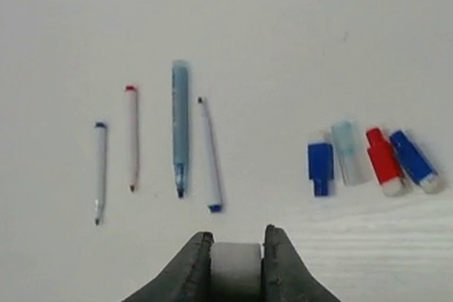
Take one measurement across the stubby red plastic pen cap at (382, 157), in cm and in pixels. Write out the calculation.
Real size ~ 4.1 cm
Endpoints: (372, 128), (396, 194)
Apparent size = sqrt((396 - 372)**2 + (194 - 128)**2) = 70 px
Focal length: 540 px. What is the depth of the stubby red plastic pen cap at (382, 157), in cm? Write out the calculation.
Distance from the camera = focal length * real size / apparent size = 540 * 4.1 / 70 = 31.6 cm
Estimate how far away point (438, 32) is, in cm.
31.1
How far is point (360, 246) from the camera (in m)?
0.324
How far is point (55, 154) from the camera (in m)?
0.504
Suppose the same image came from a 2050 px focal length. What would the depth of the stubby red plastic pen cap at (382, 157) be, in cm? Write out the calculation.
Distance from the camera = focal length * real size / apparent size = 2050 * 4.1 / 70 = 120.1 cm
